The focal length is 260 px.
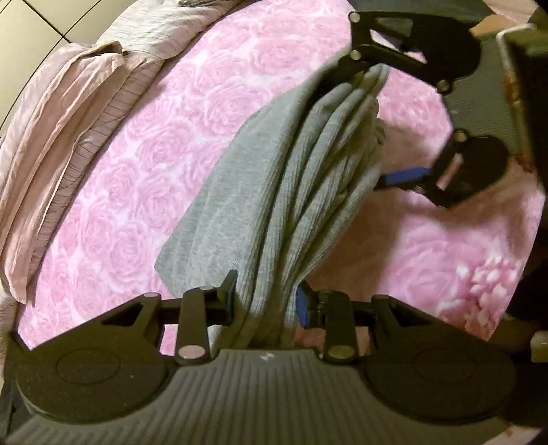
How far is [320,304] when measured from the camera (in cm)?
9.6

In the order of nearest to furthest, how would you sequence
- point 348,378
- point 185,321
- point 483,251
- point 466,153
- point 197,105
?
1. point 348,378
2. point 185,321
3. point 466,153
4. point 483,251
5. point 197,105

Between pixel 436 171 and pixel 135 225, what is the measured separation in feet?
1.358

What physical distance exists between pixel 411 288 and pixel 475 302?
84mm

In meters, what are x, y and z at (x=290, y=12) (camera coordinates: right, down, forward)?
(0.041, -0.481, 0.429)

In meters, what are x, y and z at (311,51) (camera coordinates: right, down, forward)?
(0.067, -0.298, 0.365)

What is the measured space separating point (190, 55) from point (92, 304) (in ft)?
1.854

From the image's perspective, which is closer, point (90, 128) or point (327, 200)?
point (327, 200)

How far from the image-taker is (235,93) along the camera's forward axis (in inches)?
15.30

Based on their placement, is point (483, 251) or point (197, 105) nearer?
point (483, 251)

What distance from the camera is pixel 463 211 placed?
22.7cm

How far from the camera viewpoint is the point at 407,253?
0.779 feet

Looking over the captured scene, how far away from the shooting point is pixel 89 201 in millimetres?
442

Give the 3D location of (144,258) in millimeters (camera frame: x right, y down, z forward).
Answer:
(-193, 51, 350)

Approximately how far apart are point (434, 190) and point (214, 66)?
0.455 m

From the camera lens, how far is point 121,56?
359 millimetres

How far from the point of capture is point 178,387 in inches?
1.91

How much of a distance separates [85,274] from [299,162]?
1.545ft

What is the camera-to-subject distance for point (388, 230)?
9.96 inches

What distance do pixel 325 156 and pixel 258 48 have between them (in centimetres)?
40.5

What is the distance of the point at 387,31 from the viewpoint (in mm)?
129

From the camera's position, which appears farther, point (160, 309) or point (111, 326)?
point (160, 309)

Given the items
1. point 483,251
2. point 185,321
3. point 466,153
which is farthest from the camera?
point 483,251
